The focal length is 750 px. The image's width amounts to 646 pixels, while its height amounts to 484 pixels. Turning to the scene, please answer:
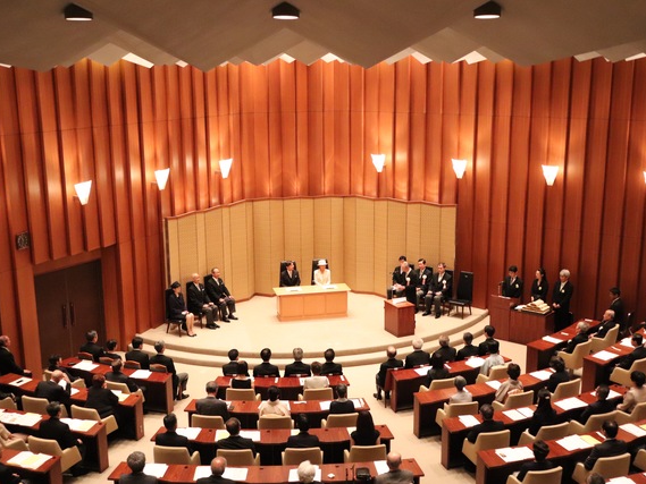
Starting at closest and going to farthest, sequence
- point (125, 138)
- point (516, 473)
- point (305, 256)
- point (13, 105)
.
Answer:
point (516, 473)
point (13, 105)
point (125, 138)
point (305, 256)

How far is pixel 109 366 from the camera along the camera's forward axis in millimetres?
12663

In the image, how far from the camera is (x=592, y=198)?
50.4 ft

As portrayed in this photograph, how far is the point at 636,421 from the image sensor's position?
10397 mm

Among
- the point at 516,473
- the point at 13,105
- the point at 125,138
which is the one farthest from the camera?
the point at 125,138

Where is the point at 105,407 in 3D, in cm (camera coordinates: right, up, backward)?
(-317, -241, -1093)

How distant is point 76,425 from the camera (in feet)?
33.7

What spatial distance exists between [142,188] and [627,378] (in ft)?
31.8

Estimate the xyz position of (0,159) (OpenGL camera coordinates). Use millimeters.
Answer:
(-5271, 1355, -12269)

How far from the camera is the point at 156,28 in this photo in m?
9.47

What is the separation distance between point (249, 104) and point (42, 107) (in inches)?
221

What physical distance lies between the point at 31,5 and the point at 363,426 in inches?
247

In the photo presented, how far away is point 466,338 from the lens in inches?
500

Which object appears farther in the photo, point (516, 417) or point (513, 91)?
point (513, 91)

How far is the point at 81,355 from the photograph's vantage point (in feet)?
42.4

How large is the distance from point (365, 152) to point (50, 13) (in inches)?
393

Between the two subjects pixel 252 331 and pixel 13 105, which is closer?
pixel 13 105

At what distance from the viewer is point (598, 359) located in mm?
12453

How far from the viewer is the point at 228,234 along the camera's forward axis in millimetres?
17251

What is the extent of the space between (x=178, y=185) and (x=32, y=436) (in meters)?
7.59

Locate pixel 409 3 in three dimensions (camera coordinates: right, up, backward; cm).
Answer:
(102, 283, -894)

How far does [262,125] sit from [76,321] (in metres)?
6.22

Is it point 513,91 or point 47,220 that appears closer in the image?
point 47,220
